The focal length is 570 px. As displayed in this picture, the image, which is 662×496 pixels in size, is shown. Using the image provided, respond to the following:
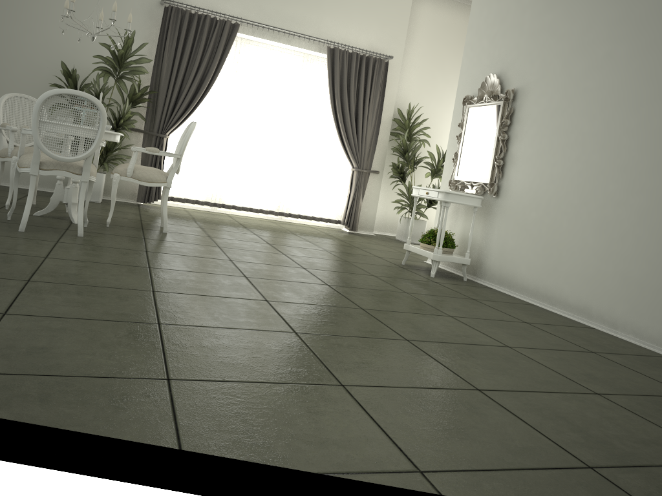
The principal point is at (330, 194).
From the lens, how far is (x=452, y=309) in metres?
3.83

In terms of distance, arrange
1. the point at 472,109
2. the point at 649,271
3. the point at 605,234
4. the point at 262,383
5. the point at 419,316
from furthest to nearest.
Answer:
the point at 472,109, the point at 605,234, the point at 649,271, the point at 419,316, the point at 262,383

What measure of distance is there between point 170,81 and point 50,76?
4.74 ft

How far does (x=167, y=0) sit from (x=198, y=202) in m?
2.64

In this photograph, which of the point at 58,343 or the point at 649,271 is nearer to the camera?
the point at 58,343

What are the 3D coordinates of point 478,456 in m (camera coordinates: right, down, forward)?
(0.43, 0.77, 1.67)

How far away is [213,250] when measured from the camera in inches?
184

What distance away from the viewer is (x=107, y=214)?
5.89 metres

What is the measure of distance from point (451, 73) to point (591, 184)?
5.35 meters

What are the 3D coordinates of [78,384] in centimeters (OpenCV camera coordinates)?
(-75, 57, 170)

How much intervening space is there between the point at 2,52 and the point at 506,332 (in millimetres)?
6608

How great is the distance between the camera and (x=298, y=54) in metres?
8.04

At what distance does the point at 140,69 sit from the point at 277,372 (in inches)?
221

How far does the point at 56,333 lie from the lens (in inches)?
83.0

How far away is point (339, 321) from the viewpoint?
3.00 metres

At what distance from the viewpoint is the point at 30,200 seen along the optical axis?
411cm

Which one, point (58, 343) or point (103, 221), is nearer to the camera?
point (58, 343)

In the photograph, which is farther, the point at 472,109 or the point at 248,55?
the point at 248,55

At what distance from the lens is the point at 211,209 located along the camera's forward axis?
26.6 feet

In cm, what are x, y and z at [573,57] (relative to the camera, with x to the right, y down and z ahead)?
(198, -112, 466)

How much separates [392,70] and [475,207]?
12.7ft

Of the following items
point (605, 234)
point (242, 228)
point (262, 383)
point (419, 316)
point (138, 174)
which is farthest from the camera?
point (242, 228)

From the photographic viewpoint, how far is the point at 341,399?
1929 mm
